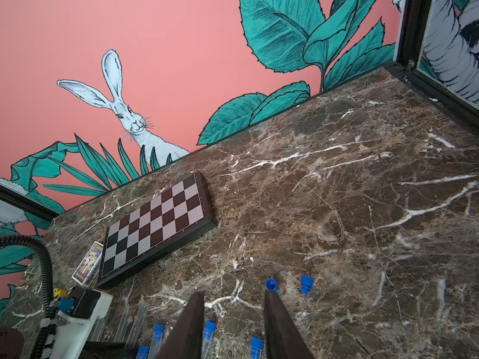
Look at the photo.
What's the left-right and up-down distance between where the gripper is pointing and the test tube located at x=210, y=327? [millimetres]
left 31, then down 220
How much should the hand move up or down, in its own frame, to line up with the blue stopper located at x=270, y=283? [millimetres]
down 162
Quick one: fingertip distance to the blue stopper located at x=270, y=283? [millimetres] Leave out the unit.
221
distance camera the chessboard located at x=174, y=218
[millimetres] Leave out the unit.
425
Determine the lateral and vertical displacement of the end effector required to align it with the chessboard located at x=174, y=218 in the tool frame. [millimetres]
left 121, then down 162
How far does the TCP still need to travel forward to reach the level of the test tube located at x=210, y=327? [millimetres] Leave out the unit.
115
